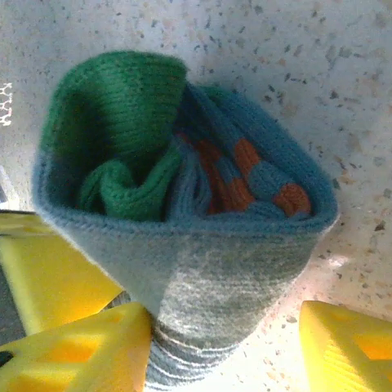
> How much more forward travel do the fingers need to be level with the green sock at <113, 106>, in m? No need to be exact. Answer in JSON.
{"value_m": 0.01}
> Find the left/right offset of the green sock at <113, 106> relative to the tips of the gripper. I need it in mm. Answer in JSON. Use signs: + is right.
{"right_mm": -27}
